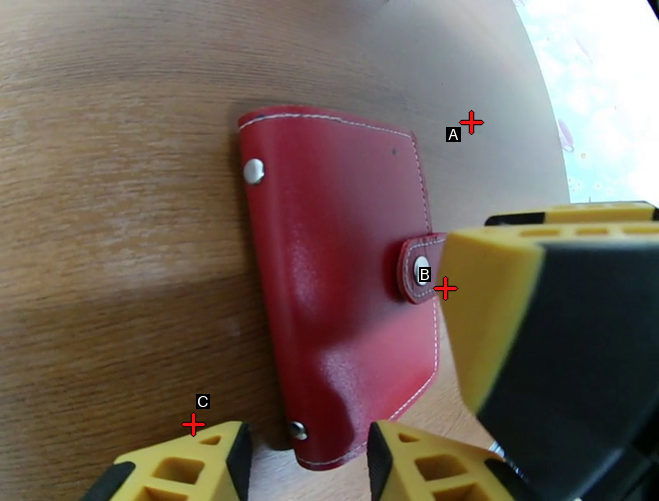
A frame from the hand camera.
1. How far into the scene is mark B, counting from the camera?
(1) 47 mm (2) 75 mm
2
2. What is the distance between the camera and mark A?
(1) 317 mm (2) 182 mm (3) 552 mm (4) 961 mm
2
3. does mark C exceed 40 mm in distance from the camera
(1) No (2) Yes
2
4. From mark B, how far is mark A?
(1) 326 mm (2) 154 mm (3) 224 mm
2
